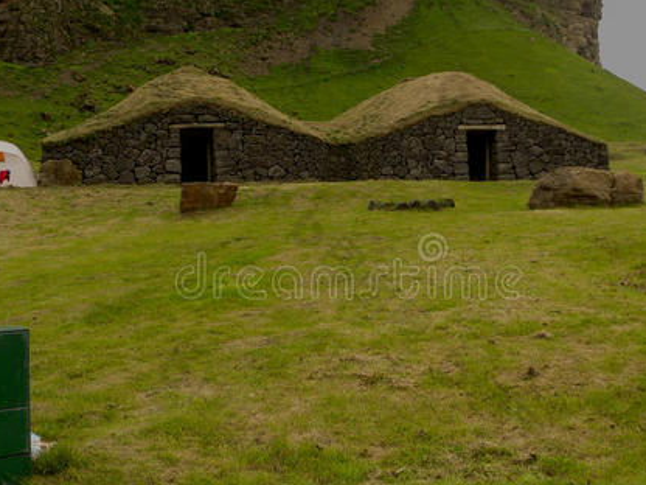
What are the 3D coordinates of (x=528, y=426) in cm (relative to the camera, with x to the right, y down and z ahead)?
(230, 205, 830)

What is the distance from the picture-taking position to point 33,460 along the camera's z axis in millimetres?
7656

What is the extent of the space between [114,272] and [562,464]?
436 inches

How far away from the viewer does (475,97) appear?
3074cm

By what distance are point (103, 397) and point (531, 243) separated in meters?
9.76

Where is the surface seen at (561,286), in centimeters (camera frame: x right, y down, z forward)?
(407, 75, 1273)

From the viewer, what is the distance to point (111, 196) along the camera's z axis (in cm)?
2549

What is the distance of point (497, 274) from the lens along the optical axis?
1362 cm

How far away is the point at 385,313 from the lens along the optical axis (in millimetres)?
12211

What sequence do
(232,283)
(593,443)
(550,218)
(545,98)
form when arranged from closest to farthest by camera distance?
(593,443) → (232,283) → (550,218) → (545,98)

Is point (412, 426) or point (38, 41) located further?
point (38, 41)

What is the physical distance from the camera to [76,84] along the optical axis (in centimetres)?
5029

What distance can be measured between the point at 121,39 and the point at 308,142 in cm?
3215

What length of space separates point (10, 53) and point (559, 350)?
5115 cm

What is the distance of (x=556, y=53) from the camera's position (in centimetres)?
6193

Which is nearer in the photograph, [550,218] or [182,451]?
[182,451]

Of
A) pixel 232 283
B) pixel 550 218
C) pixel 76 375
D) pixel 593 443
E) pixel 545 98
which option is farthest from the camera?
pixel 545 98

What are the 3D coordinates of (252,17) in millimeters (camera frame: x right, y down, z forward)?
(-5732, -18308, 62744)

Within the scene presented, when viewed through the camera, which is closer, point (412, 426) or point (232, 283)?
point (412, 426)

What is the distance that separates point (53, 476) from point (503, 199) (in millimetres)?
18915

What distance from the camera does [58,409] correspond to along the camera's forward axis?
931cm

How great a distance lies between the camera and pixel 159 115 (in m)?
29.7

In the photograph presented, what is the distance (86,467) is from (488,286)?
760 centimetres
